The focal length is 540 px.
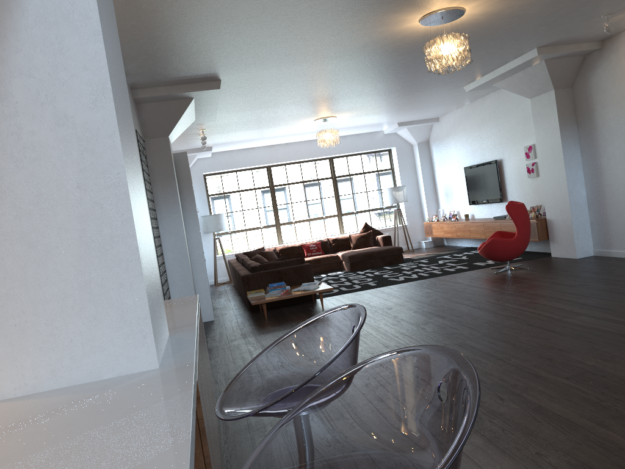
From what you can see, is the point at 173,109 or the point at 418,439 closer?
the point at 418,439

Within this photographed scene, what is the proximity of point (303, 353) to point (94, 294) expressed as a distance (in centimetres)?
74

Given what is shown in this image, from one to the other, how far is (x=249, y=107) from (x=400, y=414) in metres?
7.38

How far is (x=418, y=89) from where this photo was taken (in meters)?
8.74

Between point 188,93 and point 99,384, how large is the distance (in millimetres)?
5088

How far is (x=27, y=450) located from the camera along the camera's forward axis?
130 centimetres

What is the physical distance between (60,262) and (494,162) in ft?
31.6

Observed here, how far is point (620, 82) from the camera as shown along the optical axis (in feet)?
23.6

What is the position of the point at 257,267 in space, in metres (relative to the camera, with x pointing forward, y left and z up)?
(8.05, 0.82, -0.49)

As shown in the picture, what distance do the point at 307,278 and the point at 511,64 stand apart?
4.26m

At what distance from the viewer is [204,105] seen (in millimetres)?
7119

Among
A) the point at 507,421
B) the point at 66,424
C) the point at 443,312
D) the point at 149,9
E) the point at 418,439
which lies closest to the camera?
the point at 418,439

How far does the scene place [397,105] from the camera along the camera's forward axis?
32.6 ft

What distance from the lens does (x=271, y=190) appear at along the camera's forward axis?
1302cm

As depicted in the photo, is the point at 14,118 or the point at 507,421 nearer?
the point at 14,118

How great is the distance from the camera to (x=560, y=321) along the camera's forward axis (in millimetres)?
4853

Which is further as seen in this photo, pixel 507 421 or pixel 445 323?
pixel 445 323

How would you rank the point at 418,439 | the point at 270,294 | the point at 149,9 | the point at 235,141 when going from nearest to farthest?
1. the point at 418,439
2. the point at 149,9
3. the point at 270,294
4. the point at 235,141

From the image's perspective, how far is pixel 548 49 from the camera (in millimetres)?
7196

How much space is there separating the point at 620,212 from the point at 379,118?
5.14 metres

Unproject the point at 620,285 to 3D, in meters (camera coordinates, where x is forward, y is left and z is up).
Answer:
(5.91, -3.36, -0.56)

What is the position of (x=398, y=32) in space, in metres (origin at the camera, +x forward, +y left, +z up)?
(5.54, -0.88, 2.07)

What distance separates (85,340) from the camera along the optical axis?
185 centimetres
